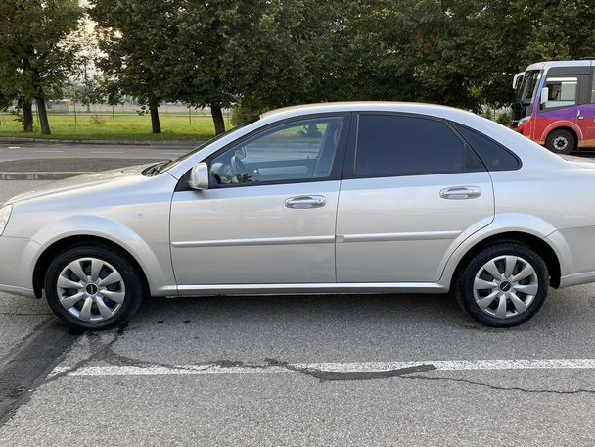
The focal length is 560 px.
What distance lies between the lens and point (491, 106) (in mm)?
25255

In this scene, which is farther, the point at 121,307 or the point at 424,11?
the point at 424,11

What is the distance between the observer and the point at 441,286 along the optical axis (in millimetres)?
4034

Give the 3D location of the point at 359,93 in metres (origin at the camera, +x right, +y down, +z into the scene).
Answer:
(2.84, -5.92, 25.76)

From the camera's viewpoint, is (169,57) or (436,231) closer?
(436,231)

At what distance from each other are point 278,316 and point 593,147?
16.4 m

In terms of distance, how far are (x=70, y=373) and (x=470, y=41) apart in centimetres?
2181

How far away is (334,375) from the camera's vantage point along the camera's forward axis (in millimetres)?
3386

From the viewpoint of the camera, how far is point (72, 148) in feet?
69.2

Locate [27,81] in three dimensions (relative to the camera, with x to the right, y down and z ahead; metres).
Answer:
(-11.94, -6.27, 25.40)

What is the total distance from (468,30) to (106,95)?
52.9 ft

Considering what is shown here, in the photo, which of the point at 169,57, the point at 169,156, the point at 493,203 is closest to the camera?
the point at 493,203

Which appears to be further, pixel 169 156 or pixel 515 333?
pixel 169 156

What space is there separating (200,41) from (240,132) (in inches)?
748

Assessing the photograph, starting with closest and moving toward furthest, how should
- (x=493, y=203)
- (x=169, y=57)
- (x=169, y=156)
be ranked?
(x=493, y=203) → (x=169, y=156) → (x=169, y=57)

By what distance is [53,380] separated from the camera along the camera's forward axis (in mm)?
3366

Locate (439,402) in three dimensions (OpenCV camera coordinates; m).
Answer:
(0.78, 0.98, 3.07)

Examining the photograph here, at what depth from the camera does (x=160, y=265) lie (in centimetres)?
398

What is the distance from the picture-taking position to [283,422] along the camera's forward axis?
9.55 ft

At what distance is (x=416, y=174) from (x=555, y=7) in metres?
19.1

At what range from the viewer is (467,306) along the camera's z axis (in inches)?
159

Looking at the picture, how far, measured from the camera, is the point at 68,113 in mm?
67001

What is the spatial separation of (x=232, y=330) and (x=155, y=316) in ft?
2.29
